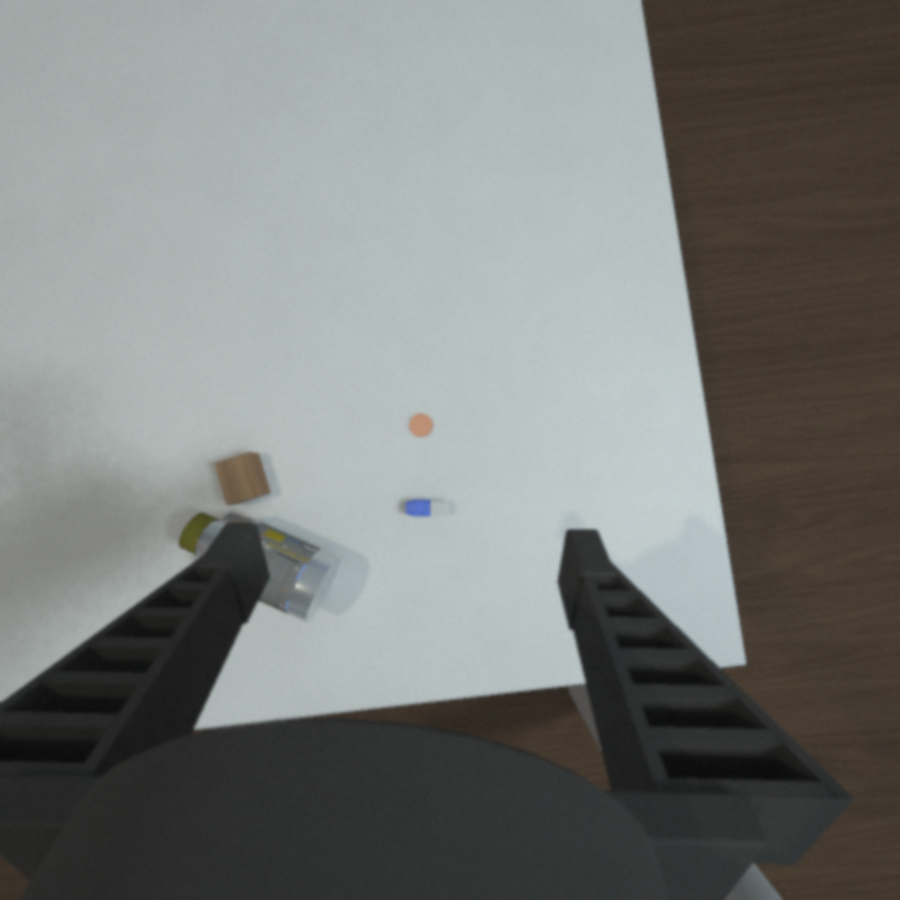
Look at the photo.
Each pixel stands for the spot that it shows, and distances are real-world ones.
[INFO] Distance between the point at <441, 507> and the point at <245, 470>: 16 cm
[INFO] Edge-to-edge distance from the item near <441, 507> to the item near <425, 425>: 5 cm
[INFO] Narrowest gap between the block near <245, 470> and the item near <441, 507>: 11 cm
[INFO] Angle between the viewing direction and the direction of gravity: 4 degrees
